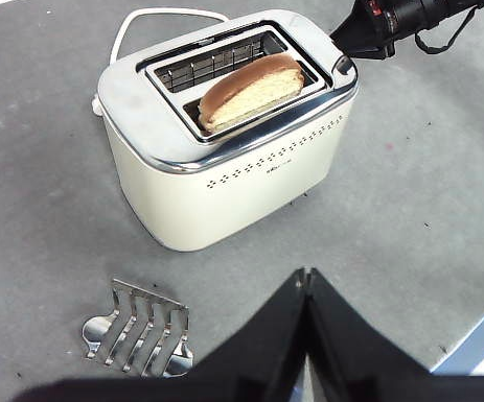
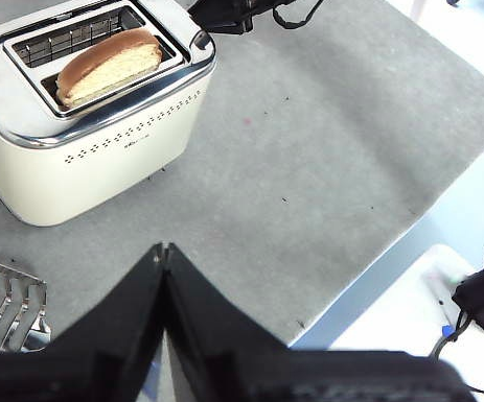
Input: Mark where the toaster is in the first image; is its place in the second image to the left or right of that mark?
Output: left
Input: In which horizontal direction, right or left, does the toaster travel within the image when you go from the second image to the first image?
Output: right
